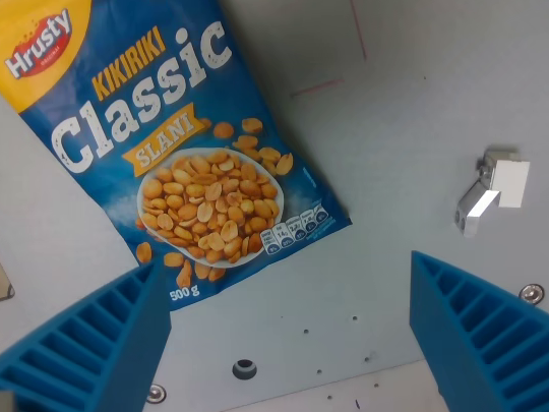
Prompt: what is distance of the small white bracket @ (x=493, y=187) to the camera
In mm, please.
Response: 378

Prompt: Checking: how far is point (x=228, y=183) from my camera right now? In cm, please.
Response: 36.7

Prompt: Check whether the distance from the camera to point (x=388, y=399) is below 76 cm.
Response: yes

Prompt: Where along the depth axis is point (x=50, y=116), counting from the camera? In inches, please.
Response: 13.9

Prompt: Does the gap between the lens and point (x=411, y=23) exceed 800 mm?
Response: no

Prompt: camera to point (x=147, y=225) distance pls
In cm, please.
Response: 38.5

